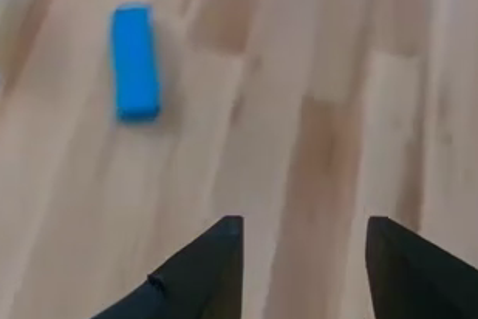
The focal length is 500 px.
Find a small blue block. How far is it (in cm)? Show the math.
Position in the image: (132, 31)
Edge pixels: (114, 64), (155, 61)
Apparent size = sqrt((155 - 114)^2 + (64 - 61)^2) = 41 px
True size: about 2.6 cm
Distance = focal length * true size / apparent size = 500 * 2.6 / 41 = 31.7 cm
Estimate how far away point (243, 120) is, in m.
0.323
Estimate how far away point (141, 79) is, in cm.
30.7
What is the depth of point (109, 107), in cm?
31.3
